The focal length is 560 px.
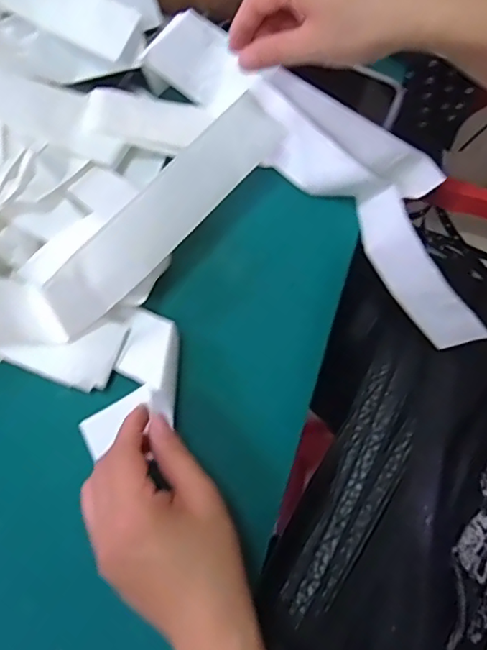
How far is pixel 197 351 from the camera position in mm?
397

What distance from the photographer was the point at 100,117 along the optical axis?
0.411m

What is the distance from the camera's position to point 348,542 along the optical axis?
1.504ft

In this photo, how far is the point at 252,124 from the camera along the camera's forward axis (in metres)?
0.400

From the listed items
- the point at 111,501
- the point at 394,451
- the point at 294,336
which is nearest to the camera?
the point at 111,501

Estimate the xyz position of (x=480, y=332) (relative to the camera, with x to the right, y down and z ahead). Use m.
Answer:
(0.172, 0.004, 0.429)

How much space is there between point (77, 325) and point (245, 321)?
11.9 centimetres

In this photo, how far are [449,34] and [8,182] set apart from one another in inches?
11.45

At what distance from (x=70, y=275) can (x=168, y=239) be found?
72 millimetres

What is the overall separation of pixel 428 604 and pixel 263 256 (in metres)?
0.265

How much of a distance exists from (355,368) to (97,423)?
0.297 meters

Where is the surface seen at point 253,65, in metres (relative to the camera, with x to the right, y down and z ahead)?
(0.007, -0.173, 0.360)

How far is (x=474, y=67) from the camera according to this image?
1.091 ft

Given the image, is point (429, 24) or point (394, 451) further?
point (394, 451)

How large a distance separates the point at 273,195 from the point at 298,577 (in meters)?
0.291

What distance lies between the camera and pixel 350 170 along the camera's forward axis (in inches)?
16.28

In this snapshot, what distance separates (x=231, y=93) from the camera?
441 millimetres

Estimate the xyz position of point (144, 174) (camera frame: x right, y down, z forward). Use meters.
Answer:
(-0.078, -0.119, 0.430)

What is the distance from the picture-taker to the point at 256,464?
1.245ft

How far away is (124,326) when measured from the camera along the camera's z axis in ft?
1.300

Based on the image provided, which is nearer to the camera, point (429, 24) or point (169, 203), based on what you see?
point (429, 24)

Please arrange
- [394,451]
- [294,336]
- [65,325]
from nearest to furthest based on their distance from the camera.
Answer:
1. [65,325]
2. [294,336]
3. [394,451]

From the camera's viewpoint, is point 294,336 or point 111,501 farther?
point 294,336
